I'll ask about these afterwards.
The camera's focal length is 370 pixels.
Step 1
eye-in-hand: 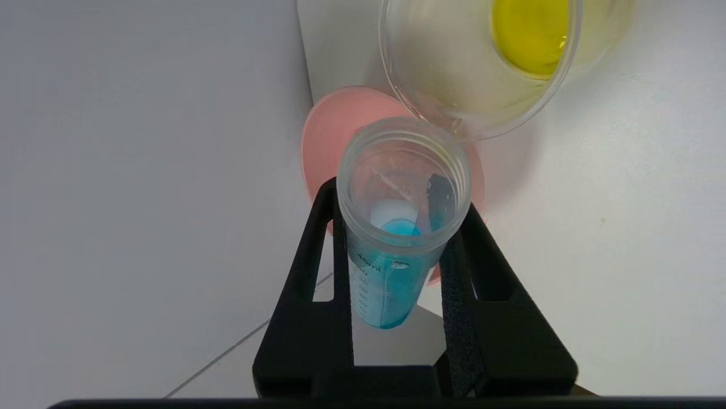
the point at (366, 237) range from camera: 4 inches
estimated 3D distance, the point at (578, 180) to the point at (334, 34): 9 inches
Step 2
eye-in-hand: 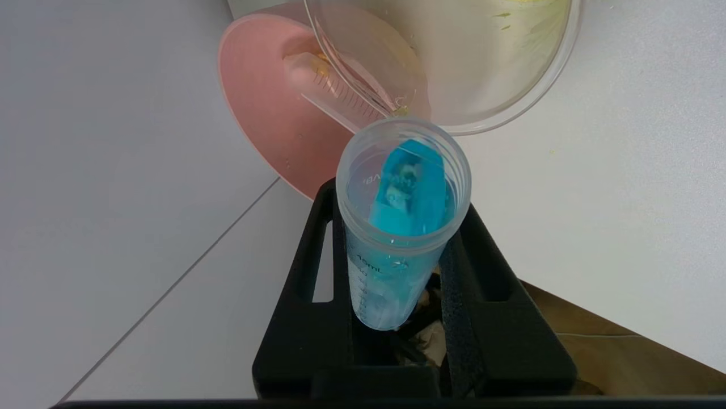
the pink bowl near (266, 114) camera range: 11 inches
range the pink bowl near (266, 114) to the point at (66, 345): 10 inches
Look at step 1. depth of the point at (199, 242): 13 inches
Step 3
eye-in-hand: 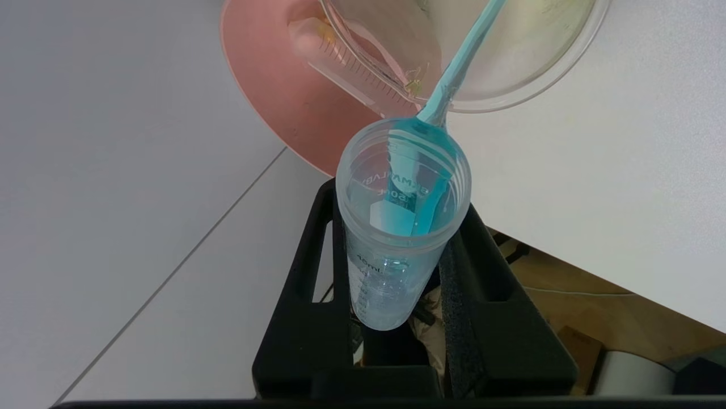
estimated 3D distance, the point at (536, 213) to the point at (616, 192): 3 inches
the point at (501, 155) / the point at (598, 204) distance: 3 inches
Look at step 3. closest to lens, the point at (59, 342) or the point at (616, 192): the point at (616, 192)
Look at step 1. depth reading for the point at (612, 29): 8 inches
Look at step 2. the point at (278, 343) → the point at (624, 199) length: 9 inches
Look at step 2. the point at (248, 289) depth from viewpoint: 19 inches
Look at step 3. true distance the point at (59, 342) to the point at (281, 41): 12 inches
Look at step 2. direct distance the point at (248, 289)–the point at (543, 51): 17 inches
